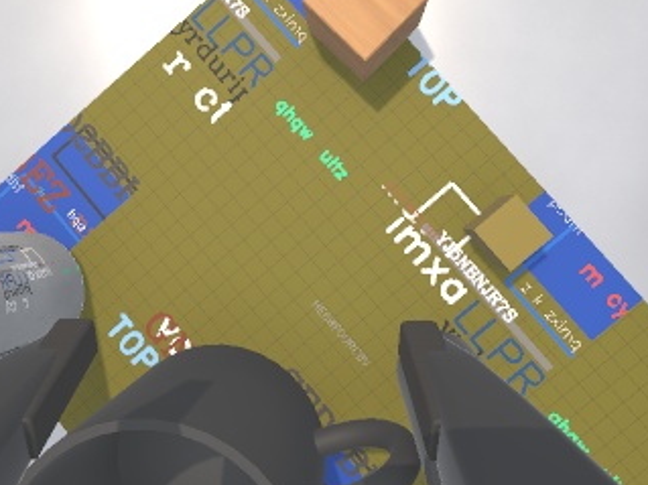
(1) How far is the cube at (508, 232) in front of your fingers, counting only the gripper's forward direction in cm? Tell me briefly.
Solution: Roughly 8.2 cm.
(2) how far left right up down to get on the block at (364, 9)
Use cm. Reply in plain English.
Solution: Needs 3.6 cm right and 6.7 cm up to point at the block at (364, 9).
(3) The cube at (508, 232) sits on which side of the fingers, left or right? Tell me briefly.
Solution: Confirmed: right.
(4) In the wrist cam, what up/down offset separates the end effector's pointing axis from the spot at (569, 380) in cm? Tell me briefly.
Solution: That's 7.4 cm down, gripper frame.
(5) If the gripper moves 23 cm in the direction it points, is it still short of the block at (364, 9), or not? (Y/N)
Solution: N
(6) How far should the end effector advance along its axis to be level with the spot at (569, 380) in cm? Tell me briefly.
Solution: Approx. 7.6 cm.
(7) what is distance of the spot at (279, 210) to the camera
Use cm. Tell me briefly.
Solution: That's 23.1 cm.
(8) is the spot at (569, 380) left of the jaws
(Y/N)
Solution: N
